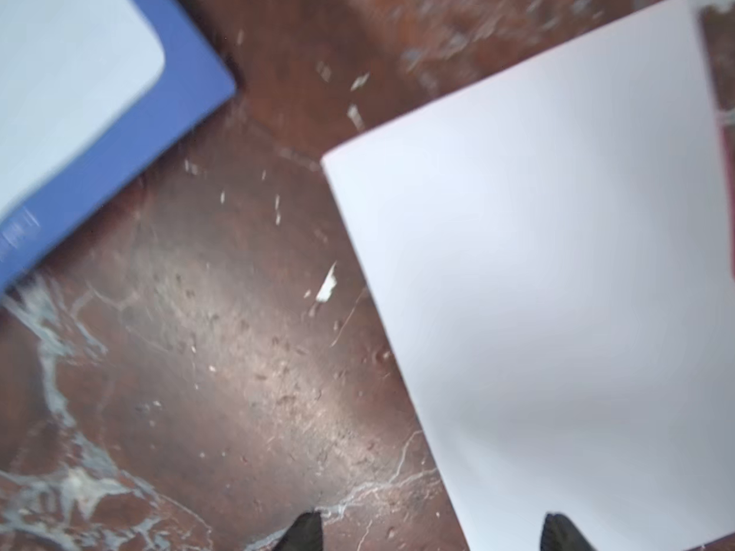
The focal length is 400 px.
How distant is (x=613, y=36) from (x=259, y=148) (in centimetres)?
12.1

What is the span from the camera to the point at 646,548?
13.3 centimetres

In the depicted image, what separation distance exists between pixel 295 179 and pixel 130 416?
9.8 centimetres

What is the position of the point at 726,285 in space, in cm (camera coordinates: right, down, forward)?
(12.9, 0.3, 12.4)

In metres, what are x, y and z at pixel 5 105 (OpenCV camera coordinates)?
(-0.107, -0.047, 0.142)

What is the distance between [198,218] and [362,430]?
0.088 m

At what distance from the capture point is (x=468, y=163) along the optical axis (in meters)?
0.132

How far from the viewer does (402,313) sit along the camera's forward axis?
0.139 metres

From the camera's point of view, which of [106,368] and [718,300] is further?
[106,368]

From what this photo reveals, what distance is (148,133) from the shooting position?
138 millimetres

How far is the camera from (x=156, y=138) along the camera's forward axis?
13.8 cm

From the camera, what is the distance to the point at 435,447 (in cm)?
13.9

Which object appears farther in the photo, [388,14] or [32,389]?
[32,389]

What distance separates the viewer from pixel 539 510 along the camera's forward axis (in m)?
0.135

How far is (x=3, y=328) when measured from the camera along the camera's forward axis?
0.156 meters

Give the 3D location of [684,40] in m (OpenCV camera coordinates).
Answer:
(0.104, -0.072, 0.121)

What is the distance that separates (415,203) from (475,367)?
58 mm

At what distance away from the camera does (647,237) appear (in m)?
0.126

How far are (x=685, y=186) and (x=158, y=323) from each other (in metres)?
0.188

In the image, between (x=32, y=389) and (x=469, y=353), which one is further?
(x=32, y=389)

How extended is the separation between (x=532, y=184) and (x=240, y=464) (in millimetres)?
139
